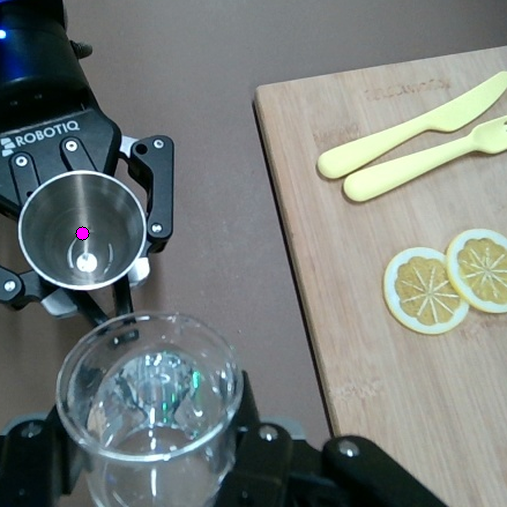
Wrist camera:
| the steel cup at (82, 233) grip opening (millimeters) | 48 |
